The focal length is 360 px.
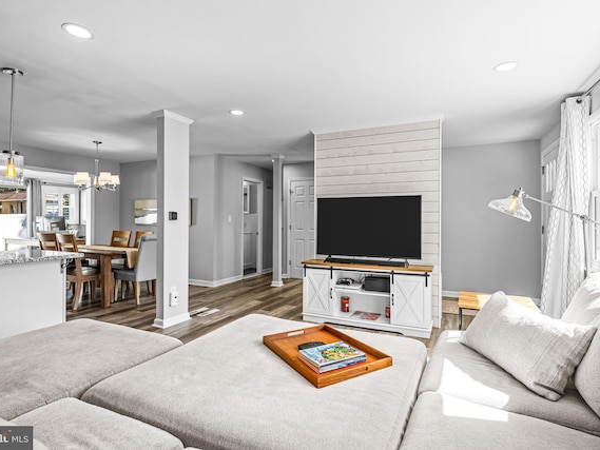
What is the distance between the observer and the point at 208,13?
6.75 feet

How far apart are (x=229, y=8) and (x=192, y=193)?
4.91m

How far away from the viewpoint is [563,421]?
1.32 m

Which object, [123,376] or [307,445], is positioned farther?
[123,376]

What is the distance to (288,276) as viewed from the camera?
7338mm

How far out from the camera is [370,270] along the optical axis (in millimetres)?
3805

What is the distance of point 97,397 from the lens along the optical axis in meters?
1.43

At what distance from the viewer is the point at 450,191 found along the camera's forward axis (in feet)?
18.0

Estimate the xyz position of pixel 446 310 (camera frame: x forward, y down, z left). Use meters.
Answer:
(4.69, 1.12, -1.92)

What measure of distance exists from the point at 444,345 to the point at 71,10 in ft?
9.40

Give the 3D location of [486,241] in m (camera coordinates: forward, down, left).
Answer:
(5.31, 0.25, -2.76)

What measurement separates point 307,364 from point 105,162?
23.0ft

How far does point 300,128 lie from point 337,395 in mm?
3704

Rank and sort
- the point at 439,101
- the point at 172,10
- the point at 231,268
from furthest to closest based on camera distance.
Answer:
the point at 231,268
the point at 439,101
the point at 172,10

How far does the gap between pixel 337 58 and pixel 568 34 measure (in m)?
1.46

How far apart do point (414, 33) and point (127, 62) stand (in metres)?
2.08

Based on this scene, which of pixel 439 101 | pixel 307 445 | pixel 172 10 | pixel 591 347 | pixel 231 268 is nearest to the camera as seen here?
pixel 307 445

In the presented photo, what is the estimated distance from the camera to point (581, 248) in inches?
122

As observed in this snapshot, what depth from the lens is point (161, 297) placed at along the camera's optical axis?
387 centimetres

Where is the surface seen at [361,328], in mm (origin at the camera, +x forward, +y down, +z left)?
(3990, 1152, -681)

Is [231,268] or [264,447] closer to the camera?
[264,447]

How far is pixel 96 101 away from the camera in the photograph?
3600mm

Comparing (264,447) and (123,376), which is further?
(123,376)
